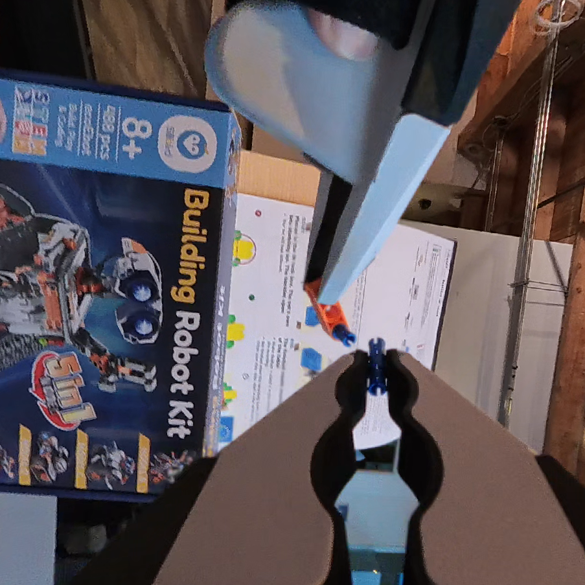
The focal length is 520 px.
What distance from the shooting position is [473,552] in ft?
0.217

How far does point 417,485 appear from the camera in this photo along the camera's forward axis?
93 millimetres

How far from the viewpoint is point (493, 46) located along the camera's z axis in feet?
0.428

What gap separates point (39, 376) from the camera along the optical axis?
1.459ft

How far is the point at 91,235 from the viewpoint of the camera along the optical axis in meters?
0.457

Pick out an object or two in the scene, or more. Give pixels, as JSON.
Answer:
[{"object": "blue pin", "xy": [375, 368]}]

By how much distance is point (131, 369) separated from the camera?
44.1 cm

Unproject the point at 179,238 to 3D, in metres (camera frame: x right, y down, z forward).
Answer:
(-0.084, -0.033, 0.453)

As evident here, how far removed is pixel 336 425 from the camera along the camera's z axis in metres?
0.100

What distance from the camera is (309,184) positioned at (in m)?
0.599
